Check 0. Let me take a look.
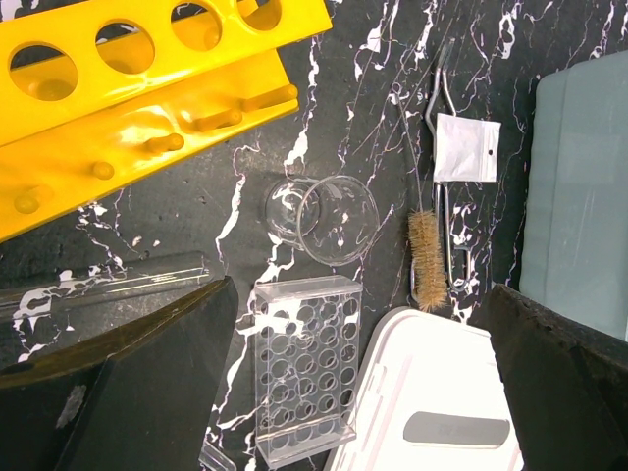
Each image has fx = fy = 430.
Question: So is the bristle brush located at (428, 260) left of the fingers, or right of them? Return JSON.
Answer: {"answer": "right"}

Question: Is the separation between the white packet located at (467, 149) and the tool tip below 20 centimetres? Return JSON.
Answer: {"answer": false}

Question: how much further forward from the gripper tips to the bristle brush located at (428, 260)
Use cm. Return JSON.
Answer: {"answer_cm": 14.8}

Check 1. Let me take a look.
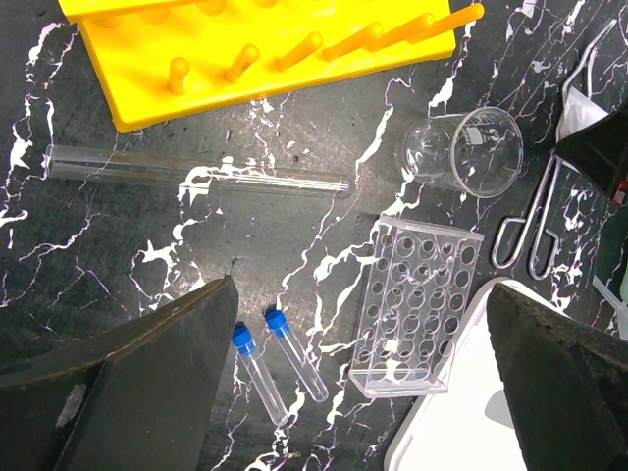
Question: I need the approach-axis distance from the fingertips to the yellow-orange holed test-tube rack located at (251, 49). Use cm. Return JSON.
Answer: {"answer_cm": 10.8}

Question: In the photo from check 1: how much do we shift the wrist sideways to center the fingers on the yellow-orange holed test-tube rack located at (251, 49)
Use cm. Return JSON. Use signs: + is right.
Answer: {"right_cm": -4.9}

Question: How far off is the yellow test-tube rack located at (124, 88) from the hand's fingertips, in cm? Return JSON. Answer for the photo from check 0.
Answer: {"answer_cm": 13.0}

